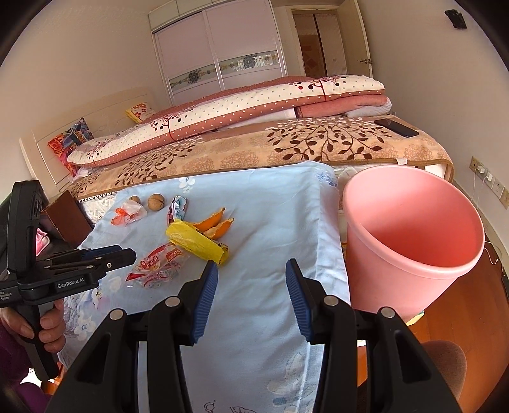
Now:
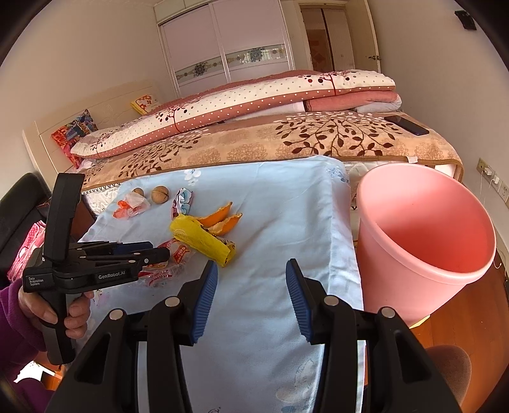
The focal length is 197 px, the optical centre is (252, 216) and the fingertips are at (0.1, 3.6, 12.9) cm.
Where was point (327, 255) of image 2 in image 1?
[314, 255]
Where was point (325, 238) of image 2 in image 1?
[312, 240]
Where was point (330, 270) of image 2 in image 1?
[317, 269]
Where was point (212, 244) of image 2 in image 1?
[207, 247]
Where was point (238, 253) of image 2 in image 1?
[231, 256]
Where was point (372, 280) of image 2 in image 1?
[360, 278]
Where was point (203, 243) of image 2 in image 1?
[198, 246]
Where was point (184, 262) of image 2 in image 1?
[179, 265]
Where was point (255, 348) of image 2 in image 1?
[246, 343]
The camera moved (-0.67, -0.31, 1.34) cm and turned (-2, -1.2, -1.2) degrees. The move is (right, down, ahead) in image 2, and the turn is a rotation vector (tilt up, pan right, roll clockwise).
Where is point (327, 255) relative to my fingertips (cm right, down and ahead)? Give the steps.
Match in image 1: (314, 255)
Lens distortion: too large to triangulate
Depth ~ 18.4 cm
Right of the camera ~ 7.5 cm
Down from the camera ~ 4.0 cm
From the fingertips = (right, down, depth) - fingertips = (7.5, 4.0, 18.4) - (0.1, 3.6, 12.9) = (7.4, 0.4, 5.5) cm
Between the fingers? no
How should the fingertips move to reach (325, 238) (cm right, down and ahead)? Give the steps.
Match in image 1: (312, 240)
Lens distortion: small
With the camera's turn undone = (312, 240) rotated by (2, 1.2, 1.2) degrees = (316, 234)
Parallax in x = 316 - 325 = -9 px, too small to triangulate
Depth ~ 20.2 cm
Right of the camera ~ 7.9 cm
Down from the camera ~ 2.5 cm
From the fingertips = (right, down, depth) - fingertips = (7.9, 2.5, 20.2) - (0.1, 3.6, 12.9) = (7.8, -1.1, 7.3) cm
Between the fingers? no
